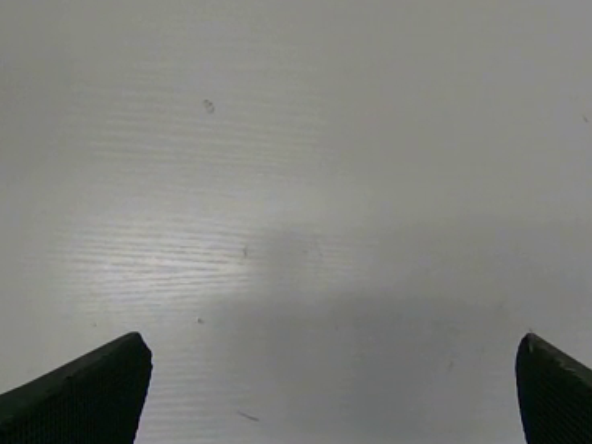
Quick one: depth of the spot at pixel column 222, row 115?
35.1 cm
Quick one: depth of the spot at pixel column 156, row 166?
34.8 cm
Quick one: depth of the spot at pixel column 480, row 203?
35.2 cm
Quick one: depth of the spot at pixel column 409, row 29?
35.9 cm
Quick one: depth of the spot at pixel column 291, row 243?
34.7 cm
